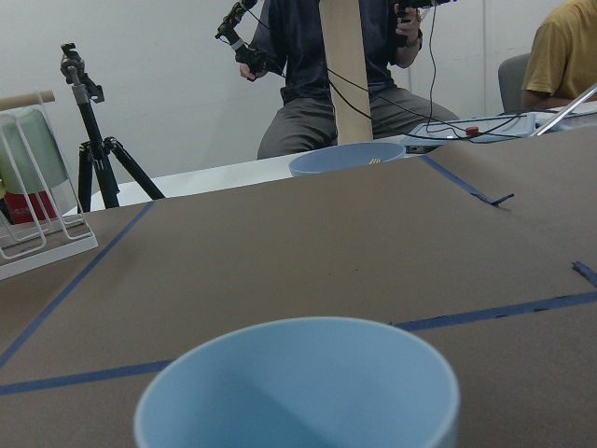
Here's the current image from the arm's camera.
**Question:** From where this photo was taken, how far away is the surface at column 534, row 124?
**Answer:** 1.007 m

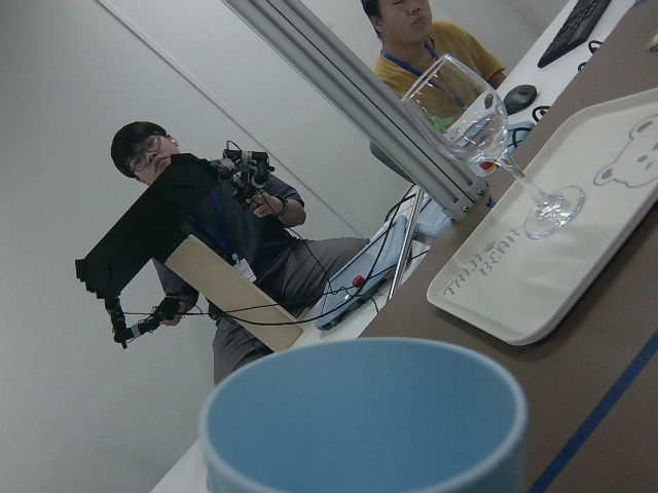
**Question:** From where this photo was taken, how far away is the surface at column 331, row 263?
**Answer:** 1.460 m

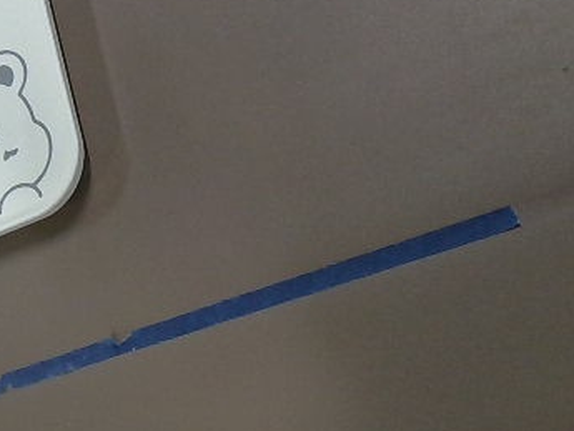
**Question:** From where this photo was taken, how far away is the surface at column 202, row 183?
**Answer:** 0.375 m

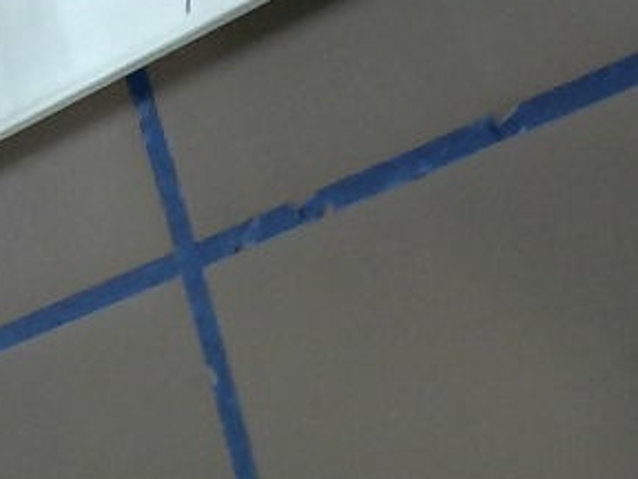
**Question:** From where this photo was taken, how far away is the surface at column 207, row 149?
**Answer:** 0.388 m

